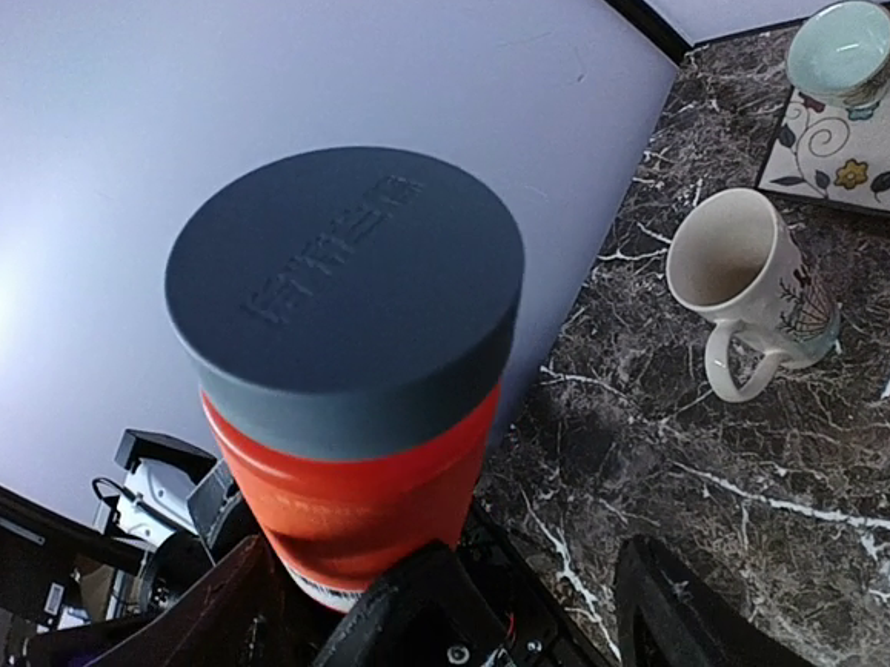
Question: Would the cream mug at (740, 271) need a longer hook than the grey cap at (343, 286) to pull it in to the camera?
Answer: Yes

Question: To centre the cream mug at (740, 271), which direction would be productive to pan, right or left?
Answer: Right

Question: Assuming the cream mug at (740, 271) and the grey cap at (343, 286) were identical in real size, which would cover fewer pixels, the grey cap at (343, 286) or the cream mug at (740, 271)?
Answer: The cream mug

